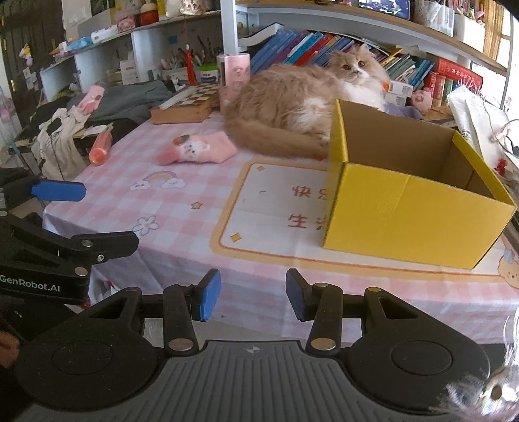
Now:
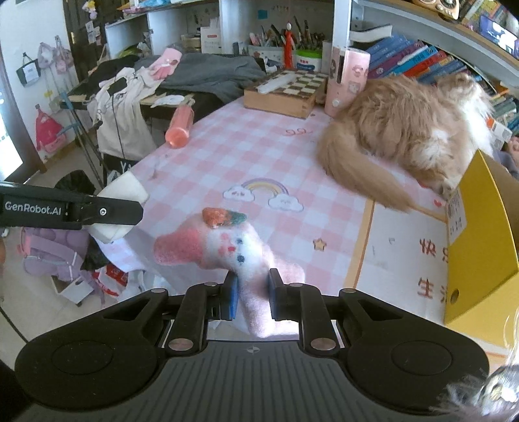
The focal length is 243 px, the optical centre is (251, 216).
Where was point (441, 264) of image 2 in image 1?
[316, 201]
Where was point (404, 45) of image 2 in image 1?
[291, 38]
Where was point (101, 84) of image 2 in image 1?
[40, 127]
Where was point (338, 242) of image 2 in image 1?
[212, 201]
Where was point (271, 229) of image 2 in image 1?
[159, 203]
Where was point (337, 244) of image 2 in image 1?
[211, 202]
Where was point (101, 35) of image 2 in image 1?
[38, 81]
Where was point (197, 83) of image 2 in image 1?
[116, 112]
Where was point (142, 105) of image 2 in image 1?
[74, 139]
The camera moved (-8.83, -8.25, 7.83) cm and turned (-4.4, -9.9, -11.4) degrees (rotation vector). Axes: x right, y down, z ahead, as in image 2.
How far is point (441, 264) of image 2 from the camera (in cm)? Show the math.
In image 1: (316, 201)
Lens distortion: too large to triangulate
Depth by eye ≈ 23.4 cm
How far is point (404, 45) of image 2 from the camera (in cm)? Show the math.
In image 1: (291, 38)
Lens distortion: too large to triangulate
Depth by eye ≈ 44.0 cm
